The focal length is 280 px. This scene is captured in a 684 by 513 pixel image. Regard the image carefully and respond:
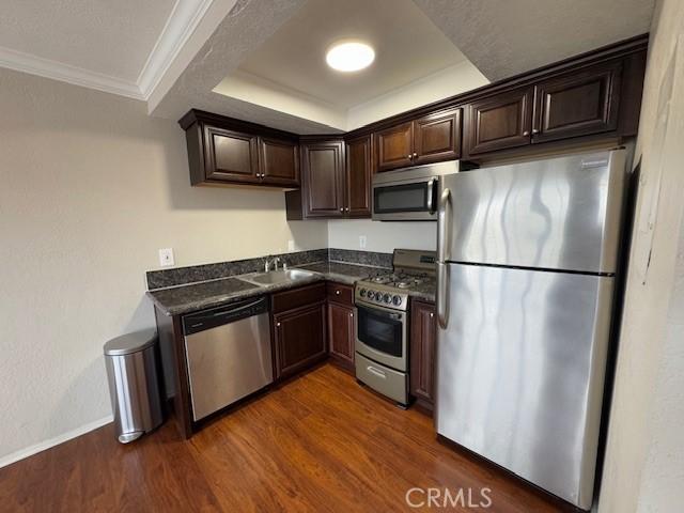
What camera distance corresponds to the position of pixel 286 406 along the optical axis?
2107 mm

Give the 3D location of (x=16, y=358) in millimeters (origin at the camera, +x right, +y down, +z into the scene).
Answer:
(-1968, 617, 1684)

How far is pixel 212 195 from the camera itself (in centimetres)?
240

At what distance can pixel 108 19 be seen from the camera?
4.43ft

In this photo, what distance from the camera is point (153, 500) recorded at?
4.70 ft

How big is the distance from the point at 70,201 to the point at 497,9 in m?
2.53

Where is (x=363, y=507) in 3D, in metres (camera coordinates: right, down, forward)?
(0.11, 1.24, 1.38)

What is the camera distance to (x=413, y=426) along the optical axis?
74.8 inches

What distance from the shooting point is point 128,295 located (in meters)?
2.04

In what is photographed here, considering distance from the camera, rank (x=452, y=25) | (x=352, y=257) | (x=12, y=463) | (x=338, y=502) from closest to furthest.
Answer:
(x=452, y=25), (x=338, y=502), (x=12, y=463), (x=352, y=257)

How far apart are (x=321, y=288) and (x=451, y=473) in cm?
158

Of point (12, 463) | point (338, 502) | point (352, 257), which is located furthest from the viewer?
point (352, 257)

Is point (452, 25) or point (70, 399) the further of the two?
point (70, 399)

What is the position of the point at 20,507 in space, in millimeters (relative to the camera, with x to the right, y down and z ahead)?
(-1638, 1278, 1420)

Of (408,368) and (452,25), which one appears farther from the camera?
(408,368)

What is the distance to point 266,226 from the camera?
2.80 m

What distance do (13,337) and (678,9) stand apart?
10.3 feet

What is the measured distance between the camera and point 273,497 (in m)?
1.44

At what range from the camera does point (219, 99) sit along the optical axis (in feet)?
5.98

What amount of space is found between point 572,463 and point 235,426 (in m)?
1.92

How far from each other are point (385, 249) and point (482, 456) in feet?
5.76

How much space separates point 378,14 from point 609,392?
81.9 inches

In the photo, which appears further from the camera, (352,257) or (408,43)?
(352,257)
